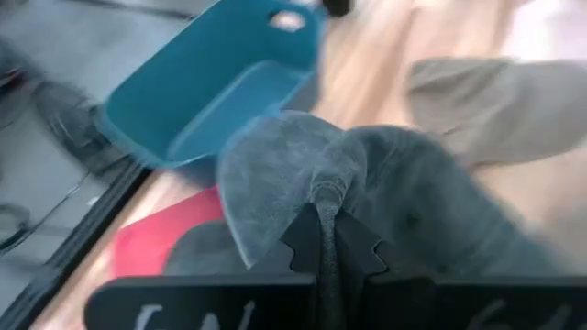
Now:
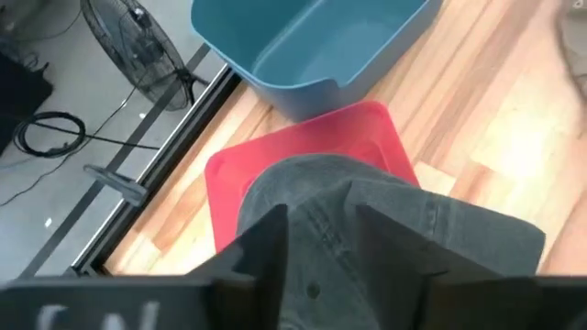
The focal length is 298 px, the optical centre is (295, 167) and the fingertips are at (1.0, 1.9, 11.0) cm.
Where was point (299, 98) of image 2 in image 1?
[200, 170]
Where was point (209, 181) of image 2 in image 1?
[118, 253]
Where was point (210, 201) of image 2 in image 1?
[118, 271]
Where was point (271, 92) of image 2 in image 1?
[178, 168]
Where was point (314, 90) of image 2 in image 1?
[206, 164]
